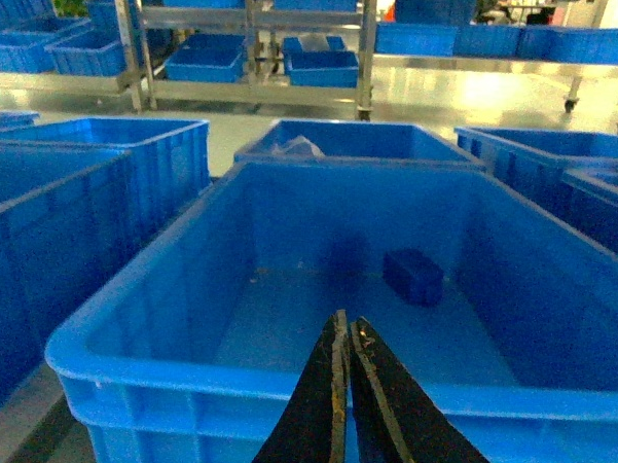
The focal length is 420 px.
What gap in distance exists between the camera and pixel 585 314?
0.990 ft

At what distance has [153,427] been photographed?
171 millimetres

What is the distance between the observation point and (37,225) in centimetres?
39.0

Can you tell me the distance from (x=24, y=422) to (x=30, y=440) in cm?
1.9

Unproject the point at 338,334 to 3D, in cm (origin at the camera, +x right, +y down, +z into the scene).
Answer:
(0.7, 2.3, 9.1)

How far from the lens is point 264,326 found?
47.2cm

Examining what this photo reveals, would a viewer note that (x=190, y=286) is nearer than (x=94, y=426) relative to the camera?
No

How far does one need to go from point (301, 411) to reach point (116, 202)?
0.556m

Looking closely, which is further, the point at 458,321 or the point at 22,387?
the point at 458,321

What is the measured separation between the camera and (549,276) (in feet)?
1.148

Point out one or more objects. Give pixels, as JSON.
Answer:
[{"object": "blue bin", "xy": [280, 366]}]

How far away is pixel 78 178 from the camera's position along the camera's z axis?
0.460 metres

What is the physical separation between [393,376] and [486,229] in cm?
44.7

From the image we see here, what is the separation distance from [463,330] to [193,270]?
1.014 feet

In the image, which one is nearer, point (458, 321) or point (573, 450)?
point (573, 450)

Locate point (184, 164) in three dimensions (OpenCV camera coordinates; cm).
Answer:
(-25.5, -13.8, 85.4)

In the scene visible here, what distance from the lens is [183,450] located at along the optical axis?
184 millimetres

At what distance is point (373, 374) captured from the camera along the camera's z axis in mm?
78
